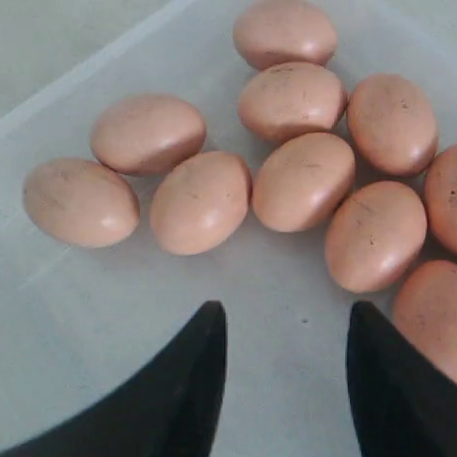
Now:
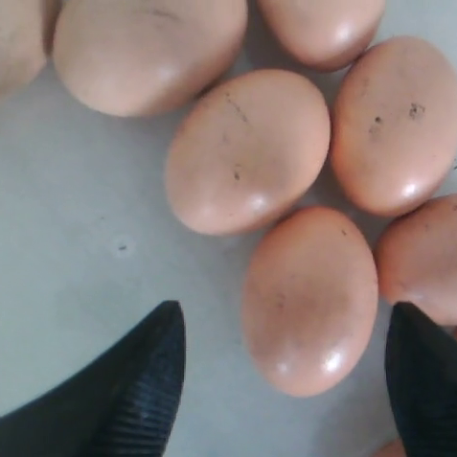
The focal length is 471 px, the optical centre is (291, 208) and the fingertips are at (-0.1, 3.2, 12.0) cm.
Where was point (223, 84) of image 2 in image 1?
[349, 197]
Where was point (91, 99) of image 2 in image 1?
[275, 223]
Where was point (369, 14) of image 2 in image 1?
[429, 138]
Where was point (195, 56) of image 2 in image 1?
[332, 184]
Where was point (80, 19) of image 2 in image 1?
[268, 180]
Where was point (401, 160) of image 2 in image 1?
out of view
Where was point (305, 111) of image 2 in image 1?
[404, 198]
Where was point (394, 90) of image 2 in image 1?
out of view
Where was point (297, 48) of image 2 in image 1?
[388, 166]
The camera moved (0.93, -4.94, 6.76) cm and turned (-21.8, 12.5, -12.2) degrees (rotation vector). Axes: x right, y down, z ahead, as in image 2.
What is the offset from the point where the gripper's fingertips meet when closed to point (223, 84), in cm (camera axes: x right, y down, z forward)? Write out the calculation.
In image 1: (349, 197)
Lens distortion: small
With the camera's turn undone = (349, 197) rotated by (21.8, -12.5, 12.2) degrees = (267, 10)
Disparity in y = 10 − 84 = -74 px
Pixels from centre = 10 − 208 = -198 px
Depth = (focal length × move down − pixels from centre × move ahead) ÷ disparity = (471 × (-4.94) − (-198) × 6.76) ÷ (-74) = (-2326.74 − (-1338.48)) ÷ (-74) = -988.26 ÷ (-74) = 13.4 cm
Right of the camera = (x − centre x) × depth ÷ focal length = (223 − 291) × 13.4 ÷ 471 = -1.9 cm
Down from the camera = (y − centre y) × depth ÷ focal length = (84 − 208) × 13.4 ÷ 471 = -3.5 cm
Offset = (right, down, depth) − fingertips = (-1.9, -3.5, 13.4) − (-0.1, 3.2, 12.0) = (-1.8, -6.7, 1.4) cm
Would closing now pinch that exact spot? no
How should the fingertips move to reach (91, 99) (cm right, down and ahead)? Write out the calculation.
In image 1: (275, 223)
Lens distortion: small
With the camera's turn undone = (275, 223) rotated by (21.8, -12.5, 12.2) degrees = (182, 19)
Disparity in x = 182 − 91 = 91 px
Pixels from centre = 182 − 291 = -109 px
Depth = (focal length × move right − pixels from centre × move ahead) ÷ disparity = (471 × 0.93 − (-109) × 6.76) ÷ 91 = (438.03 − (-736.84)) ÷ 91 = 1174.87 ÷ 91 = 12.9 cm
Right of the camera = (x − centre x) × depth ÷ focal length = (91 − 291) × 12.9 ÷ 471 = -5.5 cm
Down from the camera = (y − centre y) × depth ÷ focal length = (99 − 208) × 12.9 ÷ 471 = -3.0 cm
Offset = (right, down, depth) − fingertips = (-5.5, -3.0, 12.9) − (-0.1, 3.2, 12.0) = (-5.4, -6.2, 0.9) cm
Would closing now pinch that exact spot? no
